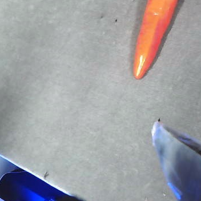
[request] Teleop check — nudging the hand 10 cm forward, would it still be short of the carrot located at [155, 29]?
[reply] Yes.
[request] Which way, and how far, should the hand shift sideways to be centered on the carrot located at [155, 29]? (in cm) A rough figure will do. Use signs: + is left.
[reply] -12
